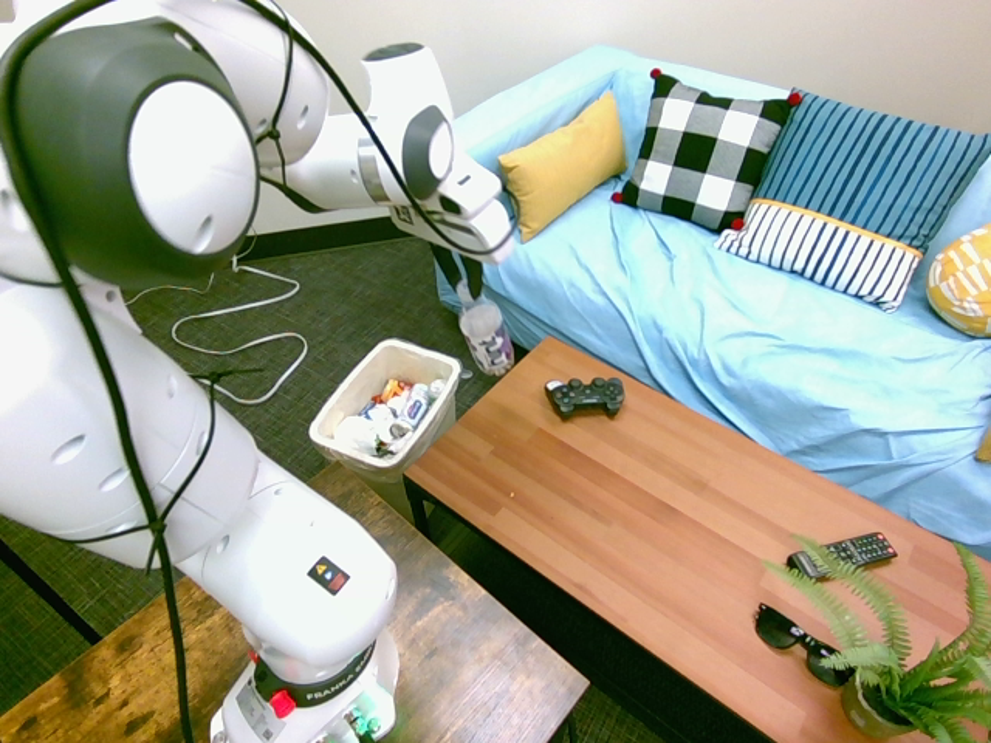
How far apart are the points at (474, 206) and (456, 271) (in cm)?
18.4
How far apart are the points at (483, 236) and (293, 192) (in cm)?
22.2
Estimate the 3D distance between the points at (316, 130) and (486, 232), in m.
0.33
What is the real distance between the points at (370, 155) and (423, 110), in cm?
7.4
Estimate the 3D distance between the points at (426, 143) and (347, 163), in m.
0.08
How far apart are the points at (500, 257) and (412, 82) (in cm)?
22.5
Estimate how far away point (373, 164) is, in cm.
59.8
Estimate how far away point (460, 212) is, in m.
0.71
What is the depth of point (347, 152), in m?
0.60
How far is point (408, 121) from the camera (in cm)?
59.4
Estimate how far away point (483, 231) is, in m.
0.72
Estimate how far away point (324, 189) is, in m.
0.63
